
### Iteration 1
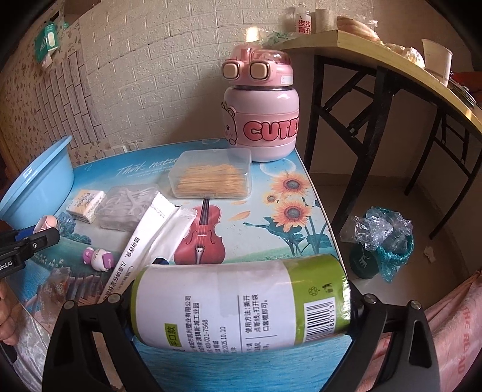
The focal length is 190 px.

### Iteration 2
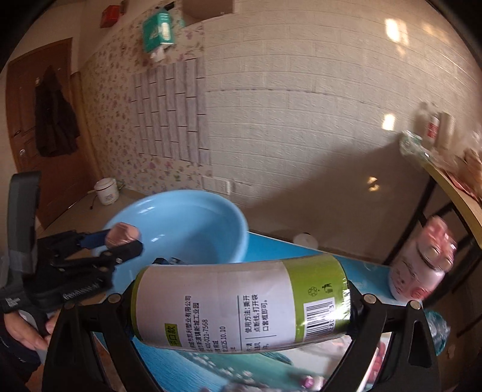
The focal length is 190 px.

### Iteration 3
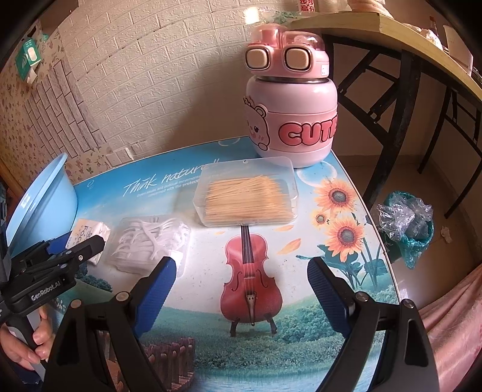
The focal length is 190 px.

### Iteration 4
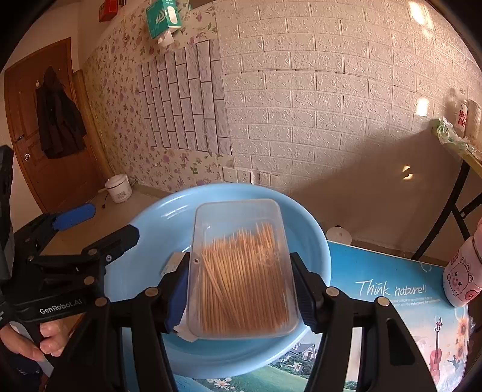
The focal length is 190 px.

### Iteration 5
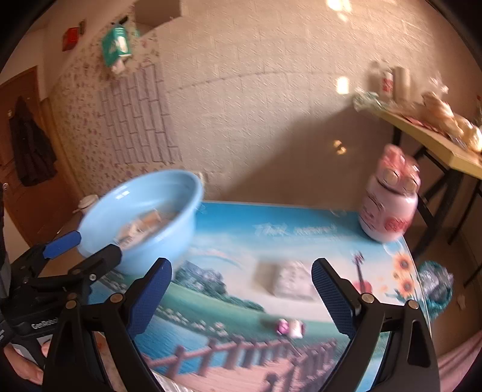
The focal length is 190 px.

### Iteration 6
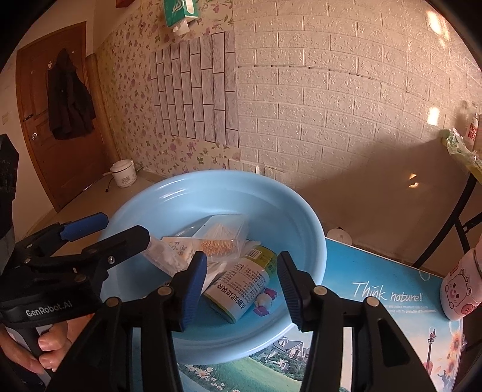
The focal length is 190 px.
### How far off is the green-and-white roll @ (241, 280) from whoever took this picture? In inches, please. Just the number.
7.3

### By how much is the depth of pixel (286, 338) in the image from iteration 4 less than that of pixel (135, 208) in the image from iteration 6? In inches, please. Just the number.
4.8

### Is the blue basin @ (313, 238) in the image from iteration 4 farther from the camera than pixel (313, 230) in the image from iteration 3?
Yes

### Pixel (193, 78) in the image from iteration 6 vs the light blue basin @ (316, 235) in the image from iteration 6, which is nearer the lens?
light blue basin @ (316, 235) in the image from iteration 6

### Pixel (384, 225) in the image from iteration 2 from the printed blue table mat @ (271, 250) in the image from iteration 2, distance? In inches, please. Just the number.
29.4

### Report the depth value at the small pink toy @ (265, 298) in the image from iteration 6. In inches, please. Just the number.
7.3

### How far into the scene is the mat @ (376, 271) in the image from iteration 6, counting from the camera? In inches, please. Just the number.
8.8

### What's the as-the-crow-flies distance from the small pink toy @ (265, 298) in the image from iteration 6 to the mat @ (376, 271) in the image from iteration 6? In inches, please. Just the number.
7.6

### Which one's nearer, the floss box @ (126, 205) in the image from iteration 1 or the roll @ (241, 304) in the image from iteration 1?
roll

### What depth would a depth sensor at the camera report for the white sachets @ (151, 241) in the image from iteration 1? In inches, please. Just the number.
5.9

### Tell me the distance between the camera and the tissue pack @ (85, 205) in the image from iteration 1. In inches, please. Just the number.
7.1

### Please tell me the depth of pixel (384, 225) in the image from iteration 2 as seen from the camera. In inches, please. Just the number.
28.2

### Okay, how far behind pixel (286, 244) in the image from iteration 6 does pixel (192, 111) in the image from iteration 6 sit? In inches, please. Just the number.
26.8

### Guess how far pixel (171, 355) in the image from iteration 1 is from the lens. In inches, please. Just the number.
3.6

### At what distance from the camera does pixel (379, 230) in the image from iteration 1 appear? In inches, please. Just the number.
17.5

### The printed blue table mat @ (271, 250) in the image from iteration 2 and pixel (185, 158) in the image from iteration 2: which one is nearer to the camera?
printed blue table mat @ (271, 250) in the image from iteration 2

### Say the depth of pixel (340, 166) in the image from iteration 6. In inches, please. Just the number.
26.2

